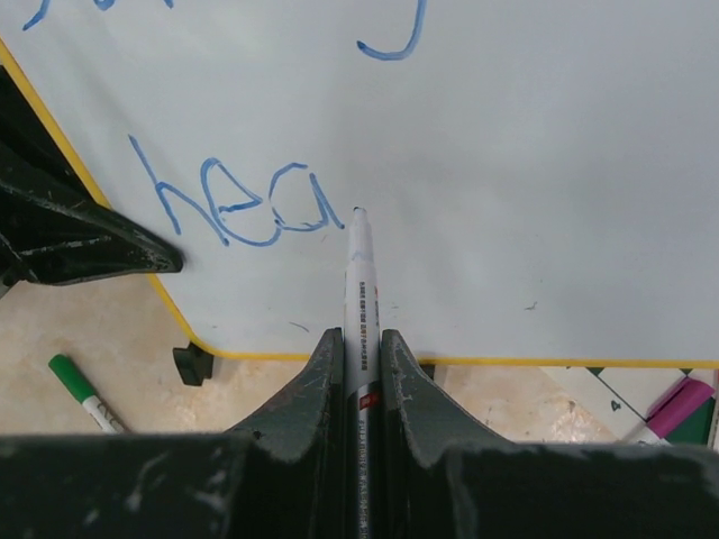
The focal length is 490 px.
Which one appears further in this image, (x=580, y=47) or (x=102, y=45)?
(x=102, y=45)

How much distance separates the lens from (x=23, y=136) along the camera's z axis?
0.24 m

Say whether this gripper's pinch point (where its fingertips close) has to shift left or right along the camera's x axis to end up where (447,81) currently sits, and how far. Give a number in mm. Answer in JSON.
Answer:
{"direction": "right", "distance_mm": 30}

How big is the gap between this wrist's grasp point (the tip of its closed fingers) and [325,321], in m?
0.14

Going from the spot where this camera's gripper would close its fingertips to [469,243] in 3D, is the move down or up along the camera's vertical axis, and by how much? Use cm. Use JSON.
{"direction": "up", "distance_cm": 3.4}

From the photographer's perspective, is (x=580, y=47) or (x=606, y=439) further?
(x=606, y=439)

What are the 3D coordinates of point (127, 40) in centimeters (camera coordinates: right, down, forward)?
(-8.9, -8.8, 19.0)

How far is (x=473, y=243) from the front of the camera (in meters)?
0.23

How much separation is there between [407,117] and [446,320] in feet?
0.40

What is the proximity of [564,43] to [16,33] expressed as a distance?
0.21 m

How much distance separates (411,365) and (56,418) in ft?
1.18

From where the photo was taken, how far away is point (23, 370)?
0.38 metres

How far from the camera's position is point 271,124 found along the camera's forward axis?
20.4 cm

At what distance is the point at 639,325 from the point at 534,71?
149 millimetres

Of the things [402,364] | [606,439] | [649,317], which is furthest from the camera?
[606,439]

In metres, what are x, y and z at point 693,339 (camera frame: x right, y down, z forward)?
(0.175, 0.037, 0.243)

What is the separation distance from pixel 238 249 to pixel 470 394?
0.17 meters

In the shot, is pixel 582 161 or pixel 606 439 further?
pixel 606 439

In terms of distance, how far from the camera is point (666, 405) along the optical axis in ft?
0.90

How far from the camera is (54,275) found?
10.70 inches

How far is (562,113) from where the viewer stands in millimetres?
177

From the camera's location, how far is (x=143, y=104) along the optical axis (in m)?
0.21

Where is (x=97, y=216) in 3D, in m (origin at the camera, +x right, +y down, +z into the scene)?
(-0.131, -0.027, 0.248)

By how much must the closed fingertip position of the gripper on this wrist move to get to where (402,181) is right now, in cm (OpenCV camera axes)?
(1.6, -6.0, 6.2)

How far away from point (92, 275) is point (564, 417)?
0.932 ft

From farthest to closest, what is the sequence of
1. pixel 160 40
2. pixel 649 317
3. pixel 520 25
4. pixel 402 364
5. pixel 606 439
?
1. pixel 606 439
2. pixel 649 317
3. pixel 160 40
4. pixel 520 25
5. pixel 402 364

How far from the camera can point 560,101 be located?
0.571ft
